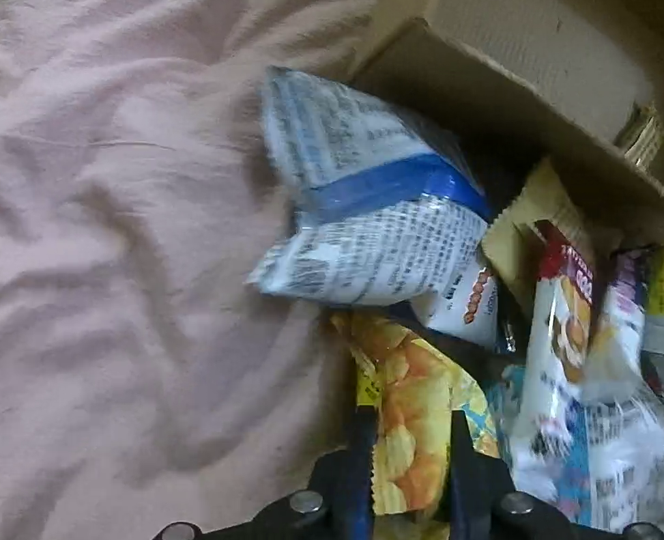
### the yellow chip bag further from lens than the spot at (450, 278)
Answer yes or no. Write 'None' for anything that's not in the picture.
no

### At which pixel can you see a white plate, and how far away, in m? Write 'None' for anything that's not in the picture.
None

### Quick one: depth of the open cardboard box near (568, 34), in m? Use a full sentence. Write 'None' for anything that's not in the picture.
From where the picture was taken, the open cardboard box near (568, 34) is about 0.209 m away.

